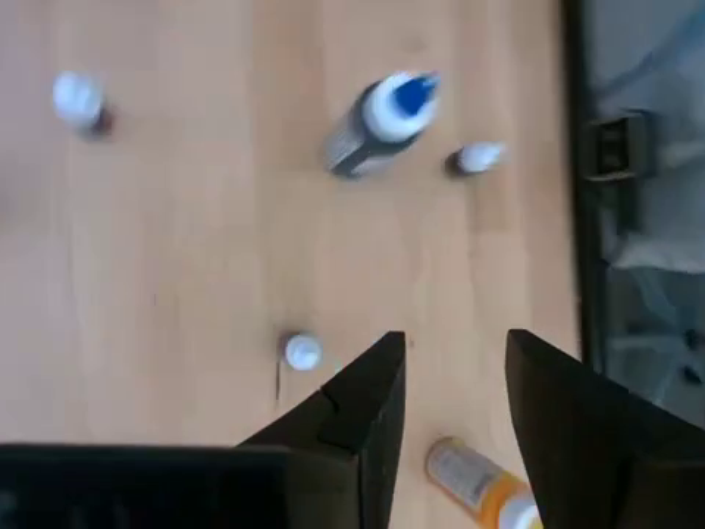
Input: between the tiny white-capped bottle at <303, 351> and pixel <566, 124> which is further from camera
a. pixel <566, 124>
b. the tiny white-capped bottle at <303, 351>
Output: a
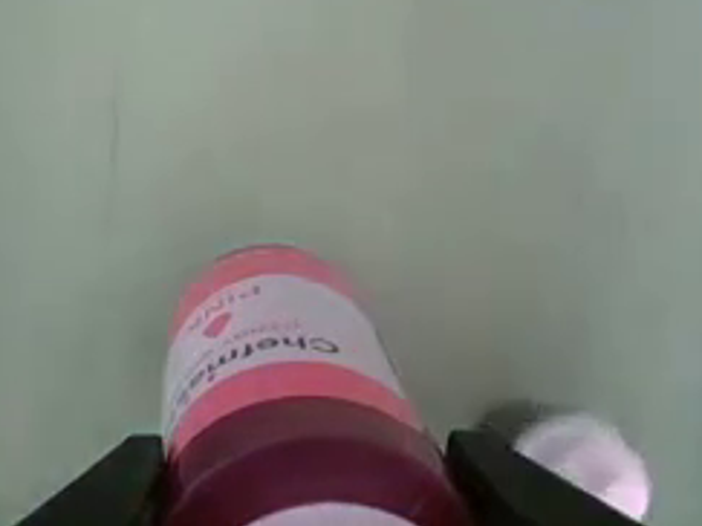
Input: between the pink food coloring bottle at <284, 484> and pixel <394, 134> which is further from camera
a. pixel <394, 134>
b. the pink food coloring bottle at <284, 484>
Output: a
